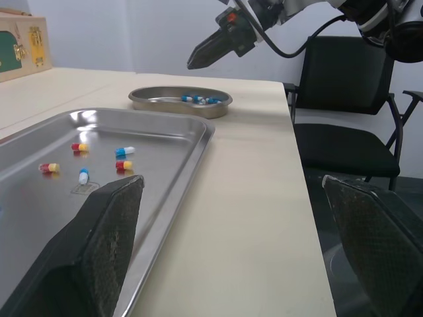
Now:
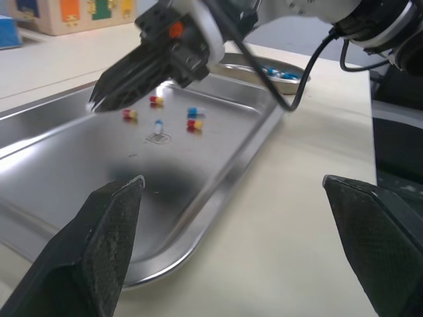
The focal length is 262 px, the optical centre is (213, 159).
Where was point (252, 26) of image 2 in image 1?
moved
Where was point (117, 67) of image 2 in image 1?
moved
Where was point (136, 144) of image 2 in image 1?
[59, 200]
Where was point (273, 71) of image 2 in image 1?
[198, 98]
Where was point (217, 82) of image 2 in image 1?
[143, 117]
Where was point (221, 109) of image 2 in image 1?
[151, 144]
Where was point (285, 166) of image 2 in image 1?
[222, 189]
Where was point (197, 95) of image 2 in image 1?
[123, 134]
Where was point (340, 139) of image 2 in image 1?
[269, 150]
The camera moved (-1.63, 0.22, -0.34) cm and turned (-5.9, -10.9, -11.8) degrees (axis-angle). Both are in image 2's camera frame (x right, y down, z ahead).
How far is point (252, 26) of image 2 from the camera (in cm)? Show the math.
Same point in image 1: it moved, so can't triangulate
Depth ≈ 21.8 cm
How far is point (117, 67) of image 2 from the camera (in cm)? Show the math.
Same point in image 1: it moved, so can't triangulate
Depth ≈ 20.5 cm
